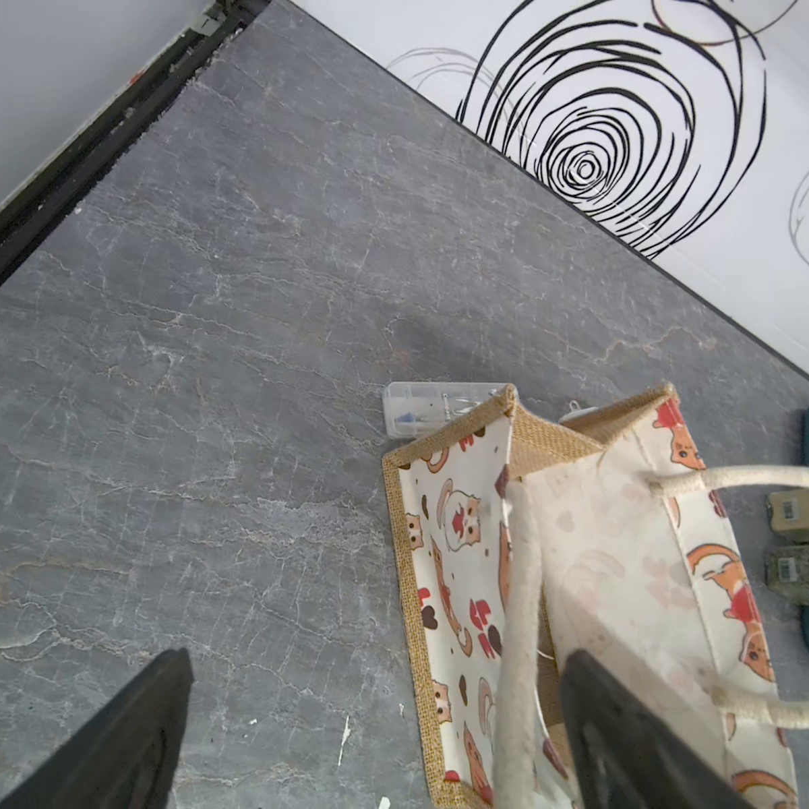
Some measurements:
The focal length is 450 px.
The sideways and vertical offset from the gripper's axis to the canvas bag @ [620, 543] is 16.9 cm right and 13.1 cm down.
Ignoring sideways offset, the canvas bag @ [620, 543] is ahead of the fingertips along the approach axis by 17.8 cm.
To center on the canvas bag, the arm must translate right.
